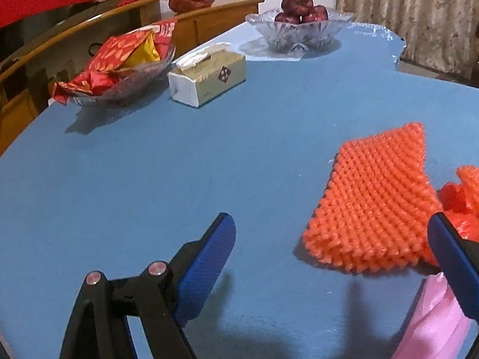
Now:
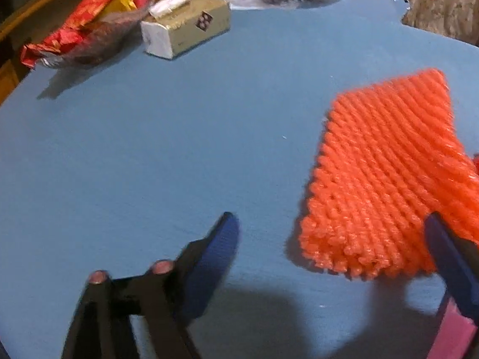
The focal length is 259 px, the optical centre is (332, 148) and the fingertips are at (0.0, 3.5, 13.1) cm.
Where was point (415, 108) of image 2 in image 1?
[398, 152]
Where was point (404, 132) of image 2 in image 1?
[388, 169]
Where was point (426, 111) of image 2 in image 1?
[405, 154]
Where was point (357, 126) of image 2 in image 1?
[355, 167]
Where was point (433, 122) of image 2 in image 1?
[409, 162]
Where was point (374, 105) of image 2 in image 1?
[369, 151]
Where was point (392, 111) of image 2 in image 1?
[382, 155]
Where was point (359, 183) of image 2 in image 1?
[353, 207]
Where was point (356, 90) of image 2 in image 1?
[357, 140]
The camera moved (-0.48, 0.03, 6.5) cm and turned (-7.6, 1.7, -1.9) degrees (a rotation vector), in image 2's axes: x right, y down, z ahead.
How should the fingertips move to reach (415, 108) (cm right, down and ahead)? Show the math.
Match in image 1: (398, 152)
Lens distortion: too large to triangulate
Estimated depth ≈ 15.7 cm
Right of the camera ≈ 5.3 cm
Down from the camera ≈ -2.6 cm
From the fingertips = (right, down, depth) − fingertips = (5.3, -2.6, 15.7) − (0.0, 3.5, 13.1) = (5.3, -6.1, 2.6) cm
Would closing now pinch that exact spot? no
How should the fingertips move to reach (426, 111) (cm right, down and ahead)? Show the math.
Match in image 1: (405, 154)
Lens distortion: too large to triangulate
Estimated depth ≈ 15.2 cm
Right of the camera ≈ 5.8 cm
Down from the camera ≈ -2.3 cm
From the fingertips = (right, down, depth) − fingertips = (5.8, -2.3, 15.2) − (0.0, 3.5, 13.1) = (5.8, -5.8, 2.1) cm
Would closing now pinch that exact spot? no
